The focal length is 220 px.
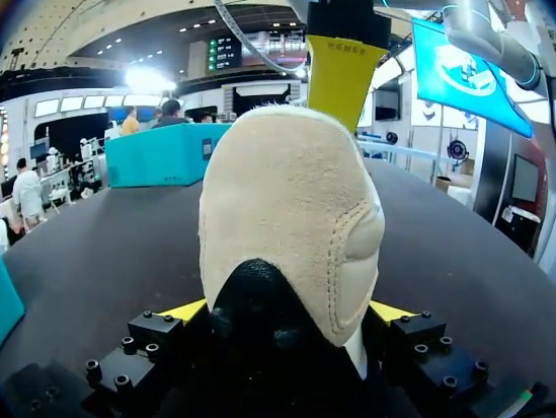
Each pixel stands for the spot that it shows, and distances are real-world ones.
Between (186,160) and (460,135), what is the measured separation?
382.3 centimetres

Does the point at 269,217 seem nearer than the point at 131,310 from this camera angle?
Yes

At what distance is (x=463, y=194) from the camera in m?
1.366

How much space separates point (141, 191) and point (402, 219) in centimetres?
53.2

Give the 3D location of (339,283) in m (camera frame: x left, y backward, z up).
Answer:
(-0.019, -0.061, -0.023)

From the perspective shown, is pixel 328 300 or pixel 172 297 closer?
pixel 328 300

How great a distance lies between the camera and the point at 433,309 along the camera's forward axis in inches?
4.72

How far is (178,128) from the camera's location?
0.402 metres

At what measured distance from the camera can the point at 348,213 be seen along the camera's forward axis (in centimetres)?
6.1

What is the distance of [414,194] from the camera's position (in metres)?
0.415

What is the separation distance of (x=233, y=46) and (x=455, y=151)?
6.306 meters

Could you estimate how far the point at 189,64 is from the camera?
5.495 metres

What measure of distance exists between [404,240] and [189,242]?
251 mm

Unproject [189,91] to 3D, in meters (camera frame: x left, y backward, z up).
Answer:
(2.932, -5.900, 3.891)

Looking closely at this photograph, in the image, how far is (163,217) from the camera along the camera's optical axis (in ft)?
0.951

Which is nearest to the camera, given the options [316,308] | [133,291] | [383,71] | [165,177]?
[316,308]

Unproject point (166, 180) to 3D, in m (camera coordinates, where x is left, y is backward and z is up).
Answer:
(0.260, -0.450, 0.070)

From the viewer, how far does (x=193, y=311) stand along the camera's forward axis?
0.279ft

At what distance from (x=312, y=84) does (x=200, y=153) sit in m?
0.476

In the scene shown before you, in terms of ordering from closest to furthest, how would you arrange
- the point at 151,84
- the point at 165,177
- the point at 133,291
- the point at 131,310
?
the point at 131,310 → the point at 133,291 → the point at 165,177 → the point at 151,84

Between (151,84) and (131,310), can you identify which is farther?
(151,84)

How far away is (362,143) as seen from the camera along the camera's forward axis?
206.5 centimetres
